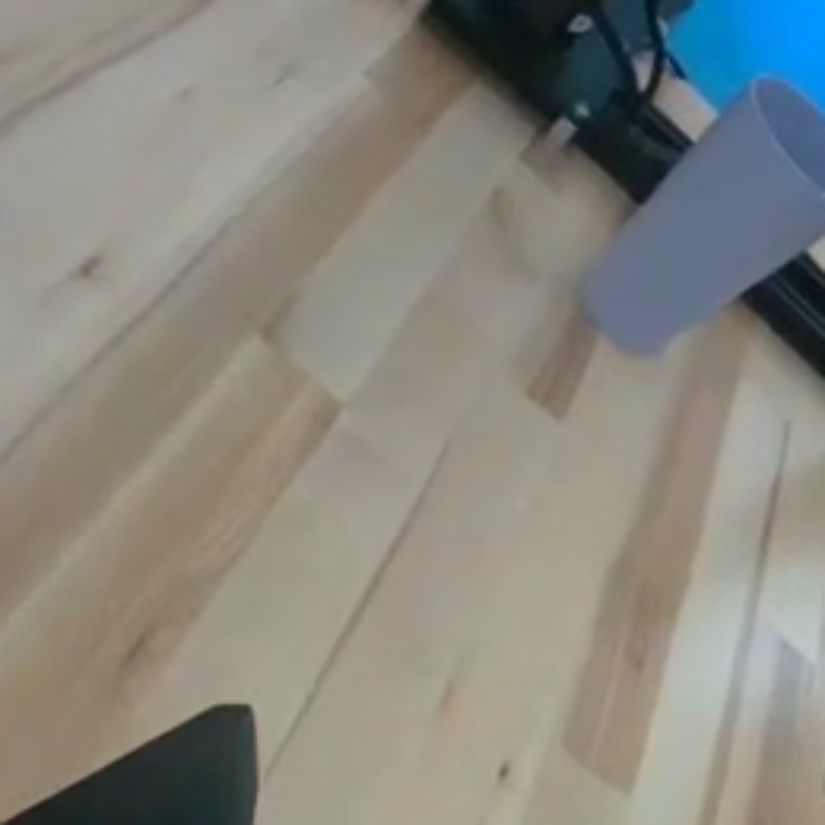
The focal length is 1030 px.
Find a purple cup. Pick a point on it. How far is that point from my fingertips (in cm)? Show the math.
Where the fingertips would meet: pixel (568, 738), depth ~ 11.0 cm
Purple cup: pixel (766, 185), depth ~ 45.6 cm
Ahead = object depth - fingertip depth = 45.6 - 11.0 = 34.6 cm
Right of the fingertips ~ 12.0 cm
Down from the fingertips ~ -18.5 cm
Straight-line distance = sqrt(ahead**2 + right**2 + down**2) = sqrt(34.6**2 + 12.0**2 + (-18.5)**2) = 41.0 cm
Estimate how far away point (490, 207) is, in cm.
53.1
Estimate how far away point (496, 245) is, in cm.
51.8
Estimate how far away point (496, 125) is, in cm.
57.0
